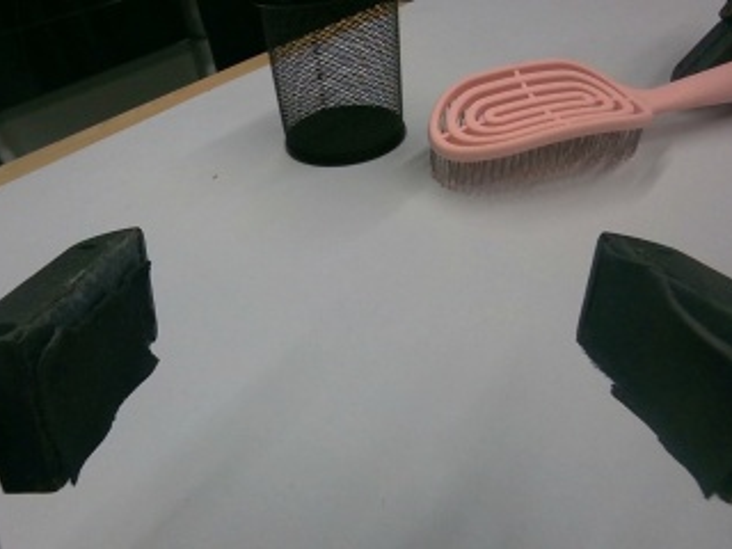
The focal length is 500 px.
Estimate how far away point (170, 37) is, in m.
1.788
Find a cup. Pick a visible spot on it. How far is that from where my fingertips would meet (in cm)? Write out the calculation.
Where the fingertips would meet: at (376, 303), depth ~ 11.2 cm
Cup: at (339, 78), depth ~ 28.4 cm
Forward = object depth - fingertip depth = 28.4 - 11.2 = 17.2 cm
Right of the fingertips ~ -0.5 cm
Down from the fingertips ~ -11.8 cm
Total distance = sqrt(forward**2 + right**2 + down**2) = sqrt(17.2**2 + (-0.5)**2 + (-11.8)**2) = 20.9 cm
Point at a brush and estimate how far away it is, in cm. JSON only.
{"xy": [534, 108], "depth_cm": 26.9}
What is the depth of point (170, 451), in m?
0.169
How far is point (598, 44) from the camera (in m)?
0.426
